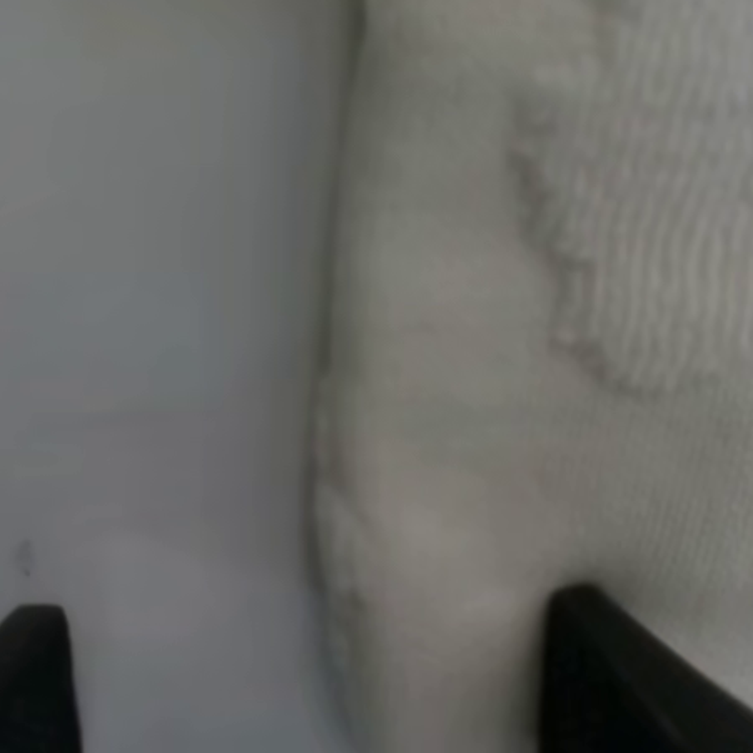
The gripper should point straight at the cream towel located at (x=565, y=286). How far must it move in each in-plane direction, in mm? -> 22 millimeters to the right and 43 millimeters up
